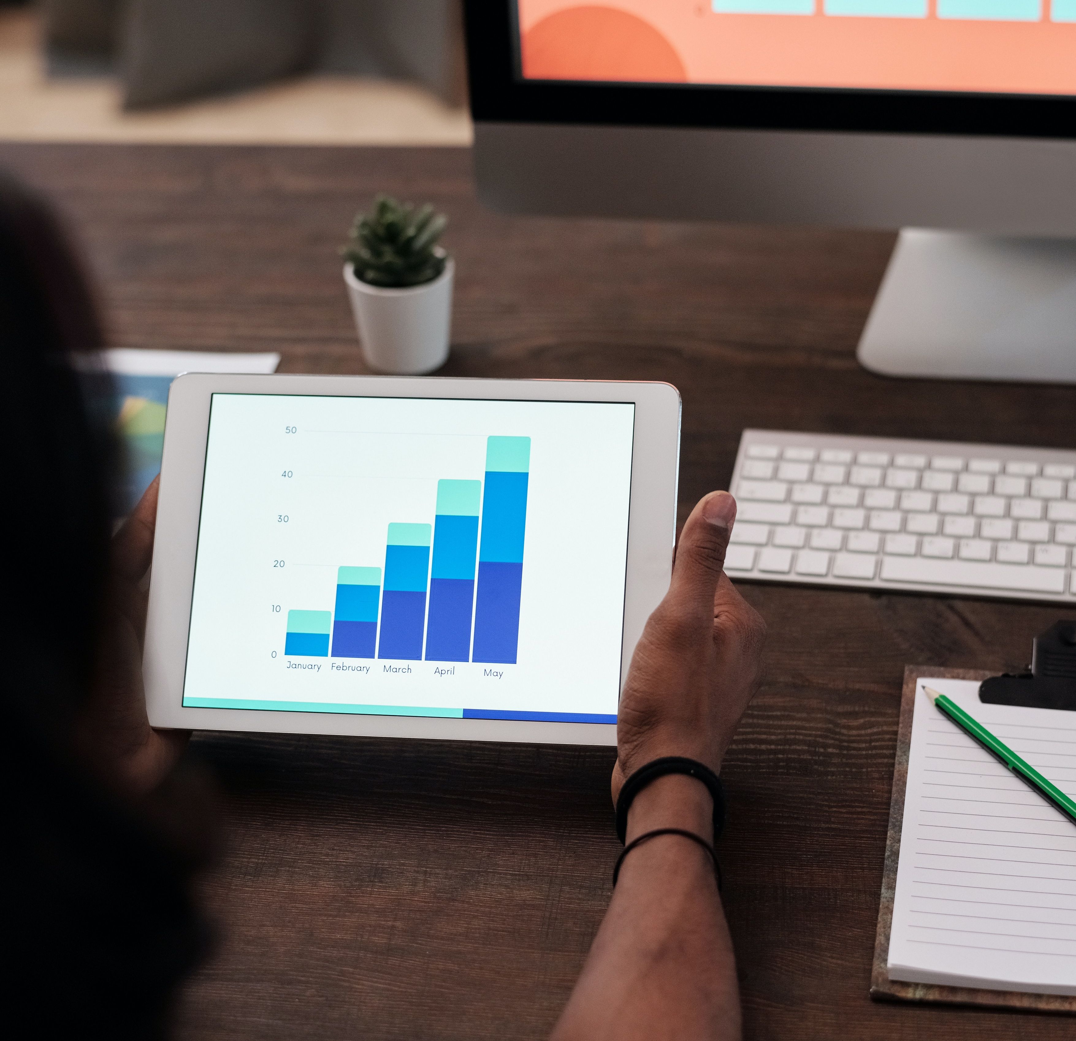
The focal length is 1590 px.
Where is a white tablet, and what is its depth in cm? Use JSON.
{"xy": [406, 552], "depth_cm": 72.8}
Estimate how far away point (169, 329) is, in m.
1.00
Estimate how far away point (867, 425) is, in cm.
90.2
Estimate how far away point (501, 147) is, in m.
0.91
